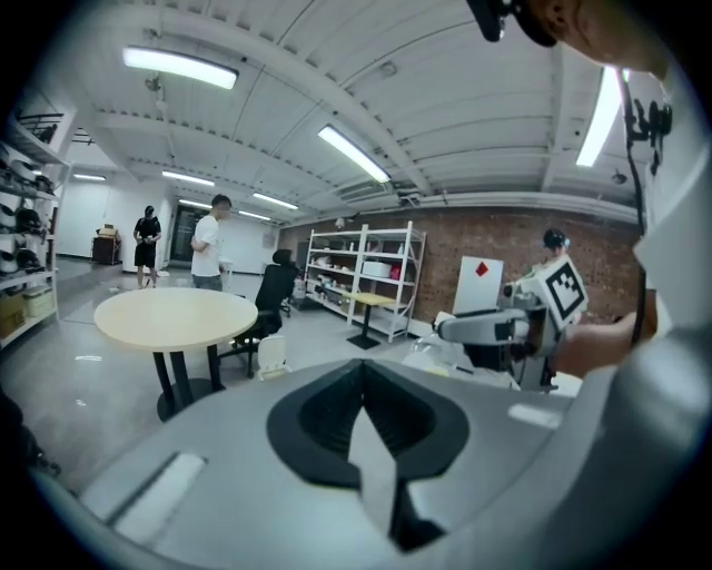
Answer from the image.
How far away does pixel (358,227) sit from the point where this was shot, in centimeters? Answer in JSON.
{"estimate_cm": 399.2}
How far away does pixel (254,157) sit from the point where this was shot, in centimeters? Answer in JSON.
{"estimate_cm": 212.6}
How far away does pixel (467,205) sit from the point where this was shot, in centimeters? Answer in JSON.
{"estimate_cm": 219.0}
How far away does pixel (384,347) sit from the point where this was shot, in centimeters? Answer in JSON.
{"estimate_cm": 233.0}
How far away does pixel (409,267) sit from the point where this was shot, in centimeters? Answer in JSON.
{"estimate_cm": 297.4}
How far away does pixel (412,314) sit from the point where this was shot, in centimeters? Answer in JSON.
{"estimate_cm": 289.2}
